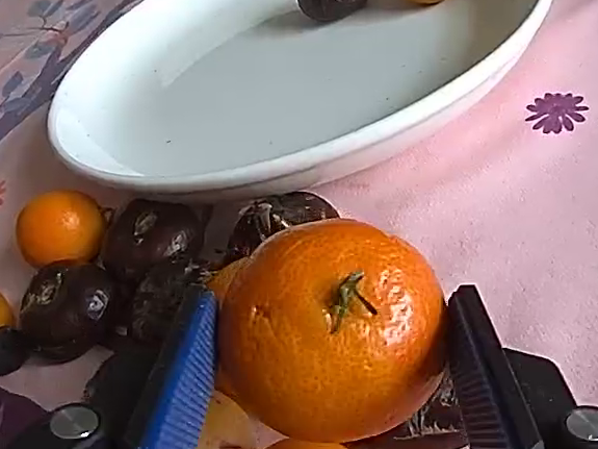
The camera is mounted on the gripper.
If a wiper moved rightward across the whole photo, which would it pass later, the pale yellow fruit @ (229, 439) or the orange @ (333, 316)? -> the orange
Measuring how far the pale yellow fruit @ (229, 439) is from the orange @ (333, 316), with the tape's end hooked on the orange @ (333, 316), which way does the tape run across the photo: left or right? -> left
